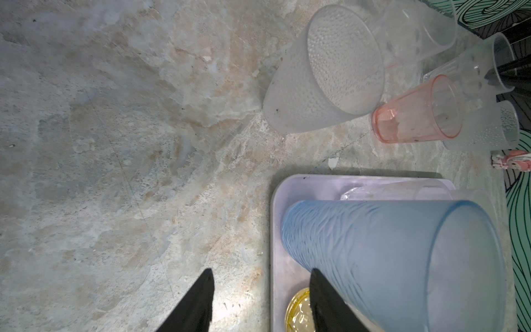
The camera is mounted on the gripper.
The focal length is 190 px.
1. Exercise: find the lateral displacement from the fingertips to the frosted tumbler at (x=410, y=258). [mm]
right by 70
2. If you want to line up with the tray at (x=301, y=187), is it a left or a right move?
right
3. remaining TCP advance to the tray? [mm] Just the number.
131
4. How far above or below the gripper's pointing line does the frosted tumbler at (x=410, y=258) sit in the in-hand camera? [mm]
up by 15
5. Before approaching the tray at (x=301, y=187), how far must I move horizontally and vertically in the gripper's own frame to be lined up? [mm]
right by 50, down by 30
